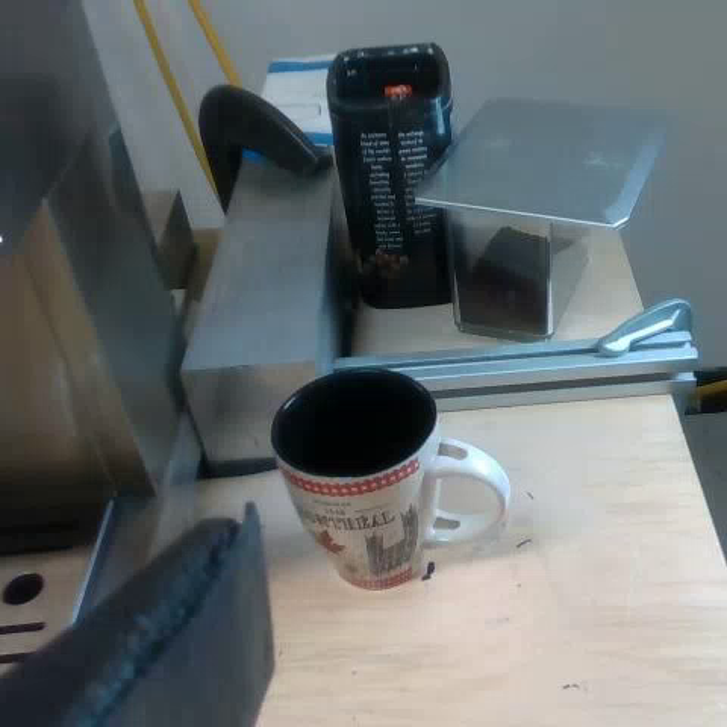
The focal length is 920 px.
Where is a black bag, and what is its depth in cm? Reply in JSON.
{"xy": [390, 167], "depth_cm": 63.7}
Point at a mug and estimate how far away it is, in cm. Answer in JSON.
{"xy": [371, 483], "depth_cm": 43.3}
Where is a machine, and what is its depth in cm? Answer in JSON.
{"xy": [59, 271], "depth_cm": 41.6}
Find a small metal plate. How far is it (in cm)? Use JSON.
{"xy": [538, 176], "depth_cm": 61.9}
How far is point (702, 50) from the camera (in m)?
1.197
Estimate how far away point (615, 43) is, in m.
1.179
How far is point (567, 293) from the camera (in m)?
0.688
